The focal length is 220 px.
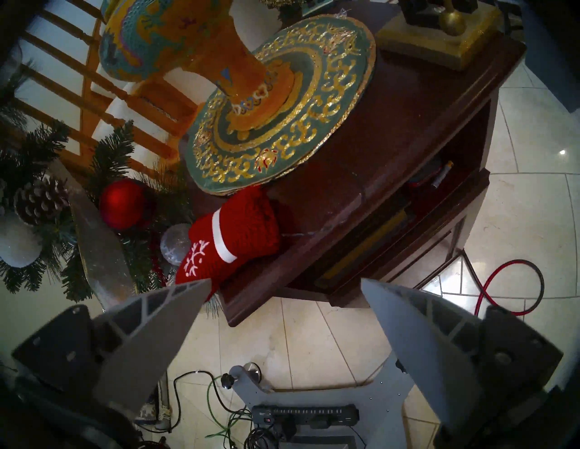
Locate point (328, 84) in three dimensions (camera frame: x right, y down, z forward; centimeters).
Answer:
(3.7, -12.2, 18.4)

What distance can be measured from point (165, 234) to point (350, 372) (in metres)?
0.727

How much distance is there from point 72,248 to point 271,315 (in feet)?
2.736

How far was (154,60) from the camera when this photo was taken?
13.4 cm

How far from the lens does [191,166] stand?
277 mm

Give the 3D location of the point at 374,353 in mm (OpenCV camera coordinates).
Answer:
(290, 432, 676)

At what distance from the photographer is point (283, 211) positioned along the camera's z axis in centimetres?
17.0

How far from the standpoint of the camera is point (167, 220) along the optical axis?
1.212 ft

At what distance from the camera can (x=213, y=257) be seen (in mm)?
157

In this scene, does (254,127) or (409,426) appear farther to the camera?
(409,426)

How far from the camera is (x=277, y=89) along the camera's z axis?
212 millimetres

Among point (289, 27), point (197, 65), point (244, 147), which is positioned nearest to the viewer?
point (197, 65)

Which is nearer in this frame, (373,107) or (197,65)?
(373,107)

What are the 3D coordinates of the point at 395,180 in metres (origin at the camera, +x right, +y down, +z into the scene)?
(0.069, -0.027, 0.135)

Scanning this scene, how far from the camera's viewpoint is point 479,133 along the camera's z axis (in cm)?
20.2

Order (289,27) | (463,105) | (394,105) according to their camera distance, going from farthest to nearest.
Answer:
1. (289,27)
2. (394,105)
3. (463,105)

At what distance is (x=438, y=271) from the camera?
587 mm

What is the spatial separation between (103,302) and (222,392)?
966mm

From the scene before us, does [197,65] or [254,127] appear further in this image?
[254,127]

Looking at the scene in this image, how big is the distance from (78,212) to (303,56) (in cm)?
32.8

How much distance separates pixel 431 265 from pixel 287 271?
0.424 m

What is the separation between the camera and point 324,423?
20.93 inches

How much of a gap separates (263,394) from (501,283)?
0.868 m
